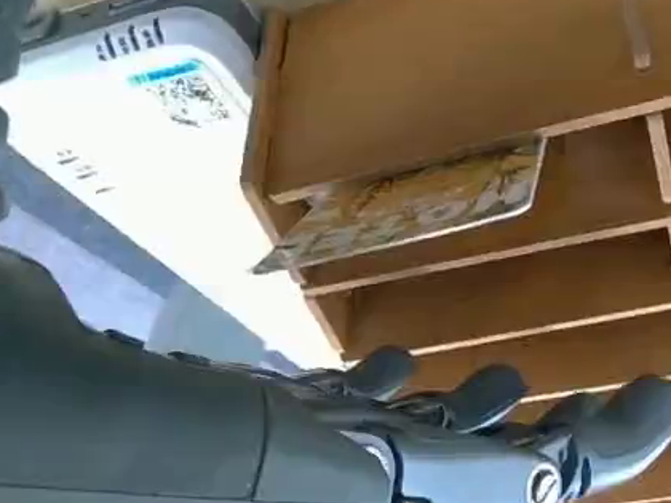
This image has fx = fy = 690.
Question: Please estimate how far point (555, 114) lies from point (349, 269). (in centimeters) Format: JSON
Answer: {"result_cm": 7}

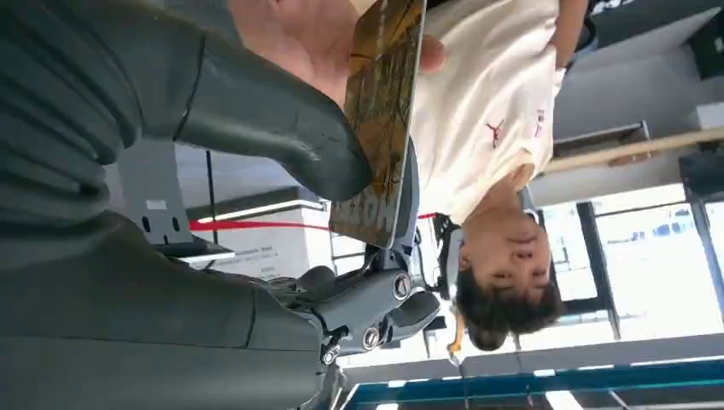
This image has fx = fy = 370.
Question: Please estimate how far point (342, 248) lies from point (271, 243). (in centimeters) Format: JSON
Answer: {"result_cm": 107}

